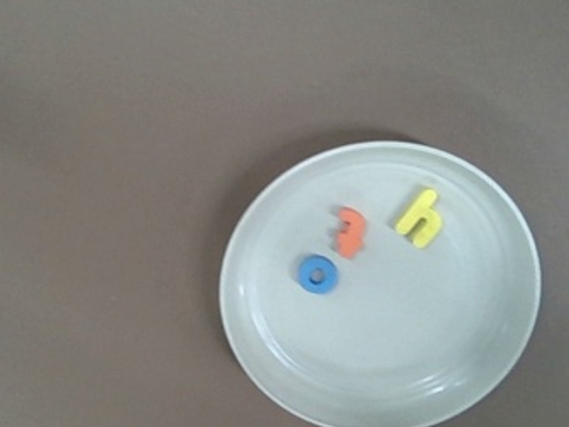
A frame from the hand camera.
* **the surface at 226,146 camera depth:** 16.5 inches
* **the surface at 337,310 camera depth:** 17.3 inches
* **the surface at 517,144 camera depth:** 16.3 inches
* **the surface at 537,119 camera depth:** 16.1 inches
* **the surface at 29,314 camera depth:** 17.9 inches
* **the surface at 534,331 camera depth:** 17.5 inches
